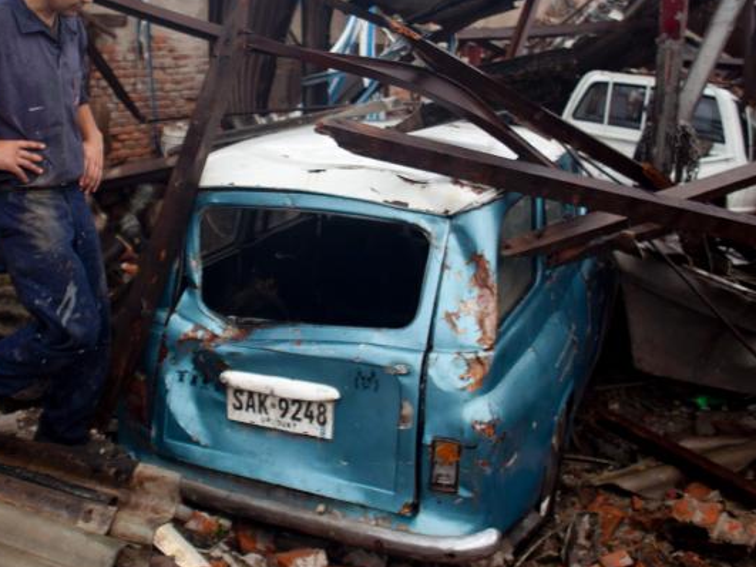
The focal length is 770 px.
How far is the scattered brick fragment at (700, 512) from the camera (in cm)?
313.0
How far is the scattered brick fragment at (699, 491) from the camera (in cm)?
347.3
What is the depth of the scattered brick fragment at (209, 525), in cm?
304.5
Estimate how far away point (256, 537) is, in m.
3.020
